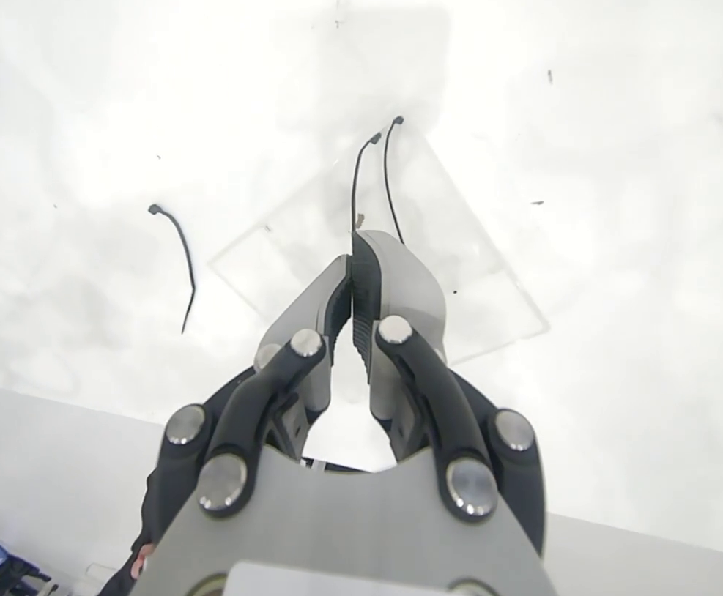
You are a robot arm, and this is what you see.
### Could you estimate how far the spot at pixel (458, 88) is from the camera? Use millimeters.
111

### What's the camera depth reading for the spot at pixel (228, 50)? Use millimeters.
113

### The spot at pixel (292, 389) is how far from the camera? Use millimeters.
77

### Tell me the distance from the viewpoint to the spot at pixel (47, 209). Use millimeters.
170

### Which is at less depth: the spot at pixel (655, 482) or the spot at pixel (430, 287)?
spot at pixel (430, 287)

